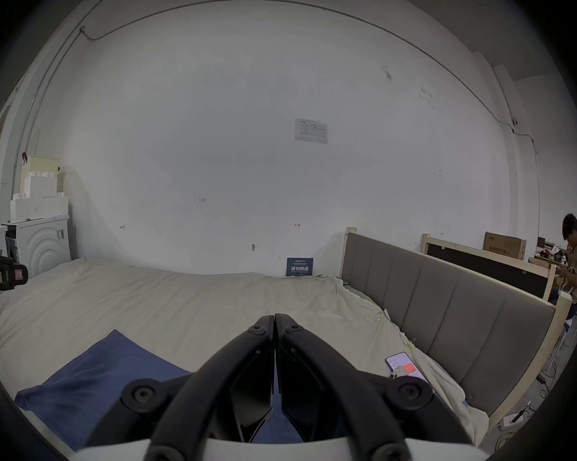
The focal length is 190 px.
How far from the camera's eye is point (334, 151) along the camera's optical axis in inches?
46.46

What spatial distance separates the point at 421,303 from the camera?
0.491 metres

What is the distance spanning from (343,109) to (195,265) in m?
1.507

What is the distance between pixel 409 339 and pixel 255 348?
69.0 centimetres

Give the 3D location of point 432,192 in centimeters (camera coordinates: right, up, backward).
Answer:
(130.6, 35.5, -136.1)

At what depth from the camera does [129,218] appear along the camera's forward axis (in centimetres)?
99.6

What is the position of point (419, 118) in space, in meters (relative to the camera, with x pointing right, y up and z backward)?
(1.228, 1.039, -1.255)

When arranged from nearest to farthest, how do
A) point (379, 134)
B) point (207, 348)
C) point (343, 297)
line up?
point (207, 348)
point (343, 297)
point (379, 134)

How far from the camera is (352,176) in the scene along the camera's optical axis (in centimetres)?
122.1

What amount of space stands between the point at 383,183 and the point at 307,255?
781mm

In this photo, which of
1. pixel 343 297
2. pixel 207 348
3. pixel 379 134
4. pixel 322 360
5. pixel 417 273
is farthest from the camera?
pixel 379 134

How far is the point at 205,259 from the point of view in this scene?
1123 mm

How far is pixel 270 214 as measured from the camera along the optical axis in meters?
1.163

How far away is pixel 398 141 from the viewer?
1.250 m

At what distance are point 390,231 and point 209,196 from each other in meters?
1.328

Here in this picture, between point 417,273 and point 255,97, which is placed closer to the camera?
point 417,273

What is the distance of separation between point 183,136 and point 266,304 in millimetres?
1141

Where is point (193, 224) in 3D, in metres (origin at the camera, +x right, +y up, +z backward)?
(-0.598, 0.042, -1.087)

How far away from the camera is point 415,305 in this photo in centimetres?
51.6

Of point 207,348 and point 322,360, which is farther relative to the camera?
point 207,348

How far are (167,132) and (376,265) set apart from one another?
1483mm

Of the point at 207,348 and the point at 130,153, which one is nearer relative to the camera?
the point at 207,348

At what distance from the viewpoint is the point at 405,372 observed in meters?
0.324
